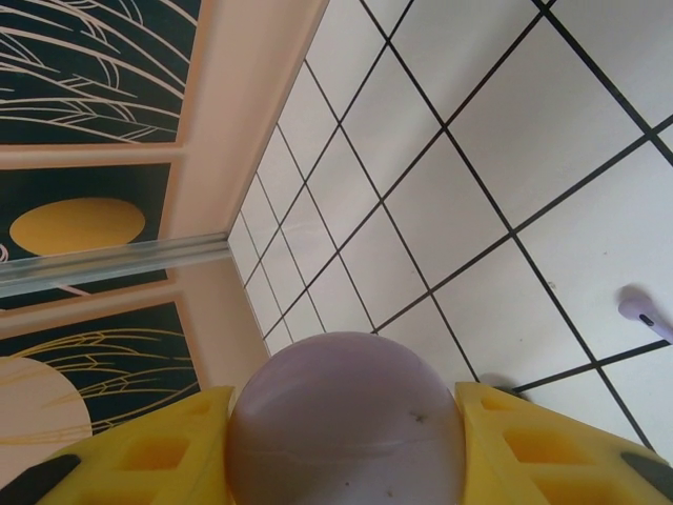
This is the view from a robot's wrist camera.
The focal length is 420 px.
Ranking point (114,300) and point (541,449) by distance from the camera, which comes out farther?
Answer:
point (114,300)
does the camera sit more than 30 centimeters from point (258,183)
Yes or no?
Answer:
yes
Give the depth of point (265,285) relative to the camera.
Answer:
67.0 centimeters
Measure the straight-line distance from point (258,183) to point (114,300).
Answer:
33.2 centimeters
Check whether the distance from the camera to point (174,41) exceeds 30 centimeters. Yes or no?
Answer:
yes
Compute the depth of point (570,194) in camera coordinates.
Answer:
25.8 centimeters
